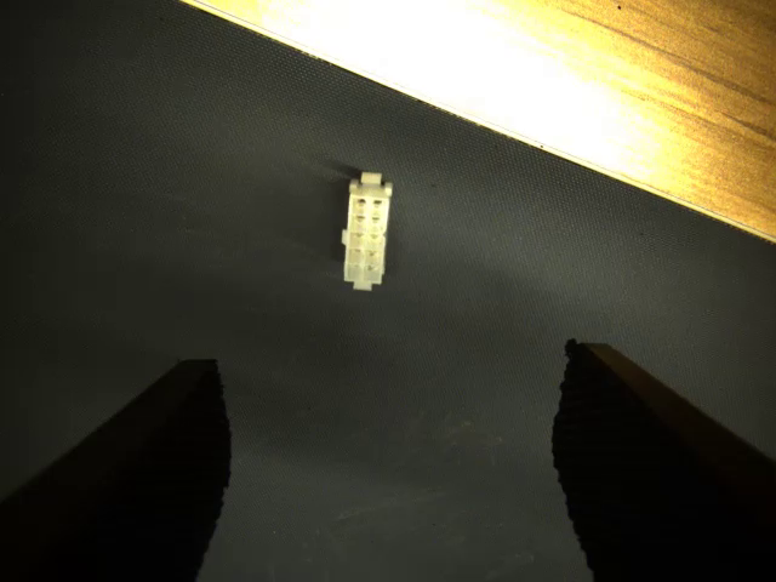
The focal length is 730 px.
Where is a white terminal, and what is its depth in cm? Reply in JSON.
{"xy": [367, 230], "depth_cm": 18.0}
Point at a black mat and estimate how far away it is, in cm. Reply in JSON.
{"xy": [146, 182], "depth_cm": 18.2}
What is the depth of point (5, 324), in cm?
18.9
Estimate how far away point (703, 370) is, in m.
0.197
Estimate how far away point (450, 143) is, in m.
0.183
